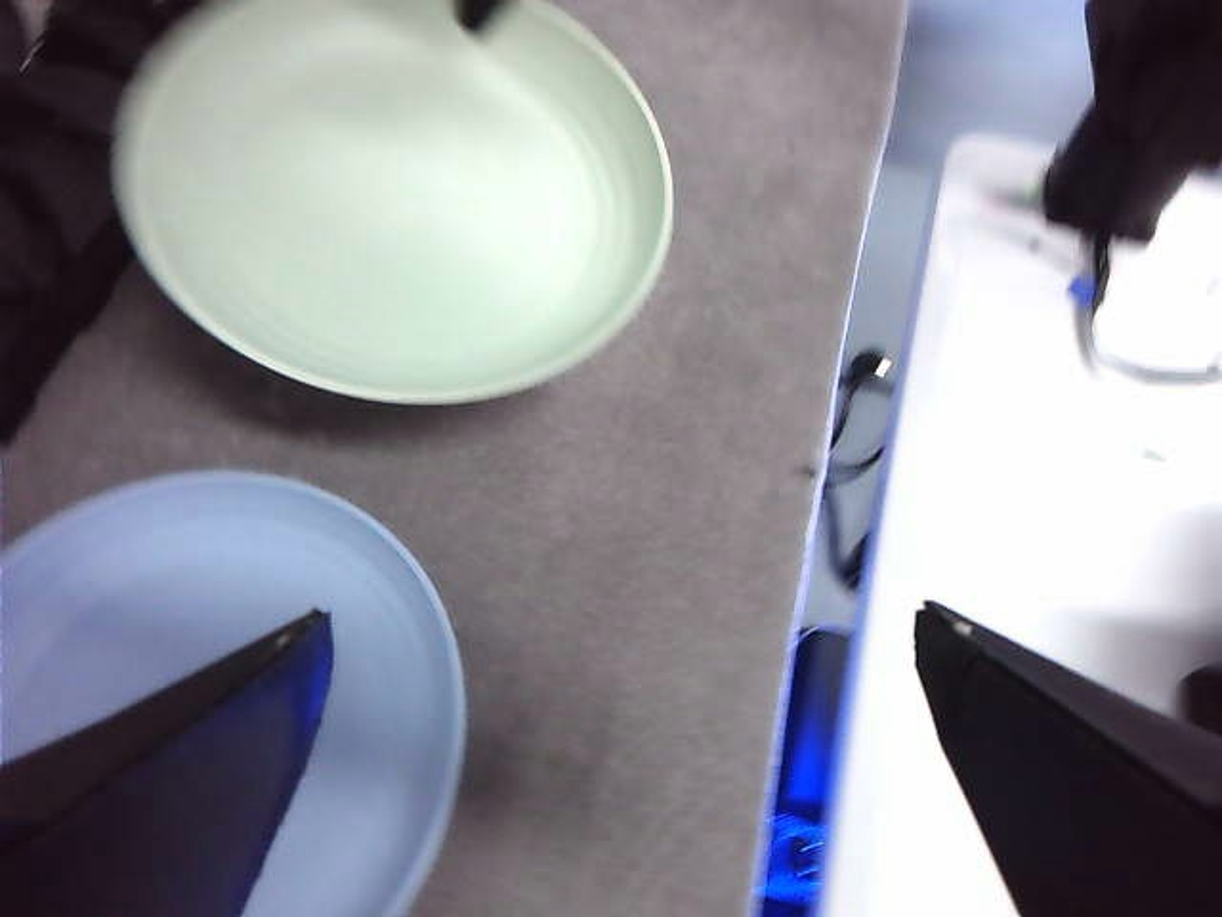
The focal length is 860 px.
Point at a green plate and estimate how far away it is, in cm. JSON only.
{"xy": [405, 209], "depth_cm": 40.5}
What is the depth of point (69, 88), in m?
0.446
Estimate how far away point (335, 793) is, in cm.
31.2
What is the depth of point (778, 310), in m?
0.428
